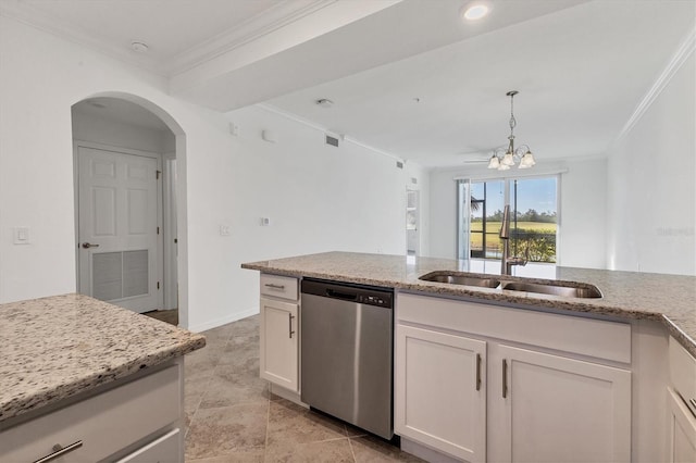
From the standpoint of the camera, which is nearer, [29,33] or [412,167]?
[29,33]

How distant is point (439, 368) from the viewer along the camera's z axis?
1.54m

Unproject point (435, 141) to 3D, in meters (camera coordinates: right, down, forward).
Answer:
(1.58, -1.62, 5.99)

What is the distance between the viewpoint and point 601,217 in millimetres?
7242

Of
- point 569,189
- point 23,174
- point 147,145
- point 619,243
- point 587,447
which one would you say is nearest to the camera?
point 587,447

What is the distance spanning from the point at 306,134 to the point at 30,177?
10.4ft

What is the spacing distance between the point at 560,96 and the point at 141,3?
412 cm

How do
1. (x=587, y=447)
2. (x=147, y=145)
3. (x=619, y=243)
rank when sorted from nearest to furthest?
(x=587, y=447)
(x=147, y=145)
(x=619, y=243)

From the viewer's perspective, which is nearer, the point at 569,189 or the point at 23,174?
the point at 23,174

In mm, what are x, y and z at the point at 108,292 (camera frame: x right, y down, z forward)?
(-2886, 739, 3980)

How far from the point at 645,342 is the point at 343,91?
338 centimetres

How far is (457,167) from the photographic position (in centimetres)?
874

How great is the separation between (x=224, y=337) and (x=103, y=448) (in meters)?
2.80

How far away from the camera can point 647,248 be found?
3852 millimetres

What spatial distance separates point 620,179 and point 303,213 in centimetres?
528

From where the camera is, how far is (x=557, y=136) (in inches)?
221

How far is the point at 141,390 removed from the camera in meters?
0.74

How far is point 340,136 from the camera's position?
5.59m

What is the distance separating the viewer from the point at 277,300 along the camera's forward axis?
6.83 feet

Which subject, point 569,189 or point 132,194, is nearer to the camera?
point 132,194

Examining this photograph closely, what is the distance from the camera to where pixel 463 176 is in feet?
28.4

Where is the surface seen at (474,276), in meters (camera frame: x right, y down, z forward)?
(0.69, 0.25, 1.81)

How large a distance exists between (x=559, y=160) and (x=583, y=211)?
1.27 m
